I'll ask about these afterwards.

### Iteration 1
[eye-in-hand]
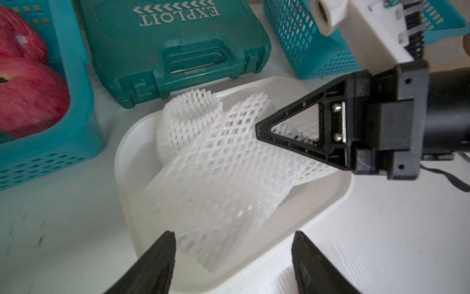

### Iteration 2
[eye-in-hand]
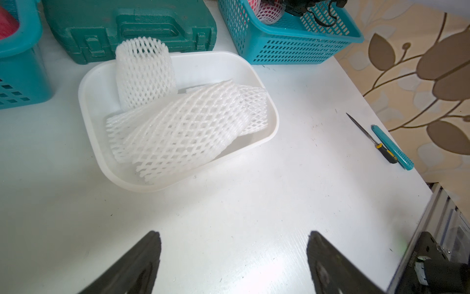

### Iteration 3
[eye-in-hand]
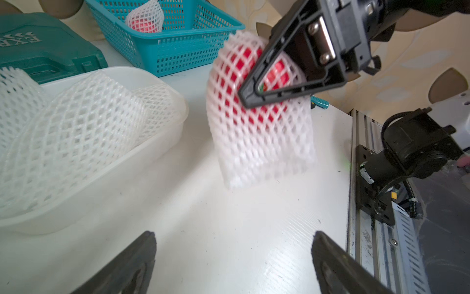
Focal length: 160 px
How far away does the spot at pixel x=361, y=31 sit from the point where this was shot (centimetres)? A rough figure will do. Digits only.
12
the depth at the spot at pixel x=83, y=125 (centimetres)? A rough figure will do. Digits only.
16
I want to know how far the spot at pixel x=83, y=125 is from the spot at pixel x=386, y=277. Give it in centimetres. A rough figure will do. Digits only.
44
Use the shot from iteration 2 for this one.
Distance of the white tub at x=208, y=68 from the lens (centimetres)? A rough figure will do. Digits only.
29
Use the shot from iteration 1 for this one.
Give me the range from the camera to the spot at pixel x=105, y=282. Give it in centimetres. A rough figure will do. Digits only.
17
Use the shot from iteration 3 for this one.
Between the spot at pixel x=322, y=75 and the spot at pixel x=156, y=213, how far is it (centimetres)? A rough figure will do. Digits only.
24
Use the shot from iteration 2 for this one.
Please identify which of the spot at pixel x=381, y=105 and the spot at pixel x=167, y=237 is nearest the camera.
spot at pixel x=167, y=237
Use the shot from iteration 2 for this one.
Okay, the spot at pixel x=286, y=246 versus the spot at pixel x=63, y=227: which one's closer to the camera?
spot at pixel x=63, y=227
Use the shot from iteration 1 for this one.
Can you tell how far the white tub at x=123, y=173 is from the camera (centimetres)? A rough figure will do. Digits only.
15
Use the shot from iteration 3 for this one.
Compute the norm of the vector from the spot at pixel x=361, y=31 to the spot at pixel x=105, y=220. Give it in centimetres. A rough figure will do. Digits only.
31
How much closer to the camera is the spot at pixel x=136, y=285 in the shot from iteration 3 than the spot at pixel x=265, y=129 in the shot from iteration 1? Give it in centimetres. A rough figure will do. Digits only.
7
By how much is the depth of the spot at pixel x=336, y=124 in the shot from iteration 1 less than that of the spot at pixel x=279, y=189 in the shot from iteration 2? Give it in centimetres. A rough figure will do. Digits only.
16
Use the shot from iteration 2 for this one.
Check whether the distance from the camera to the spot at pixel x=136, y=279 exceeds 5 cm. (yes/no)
Yes.
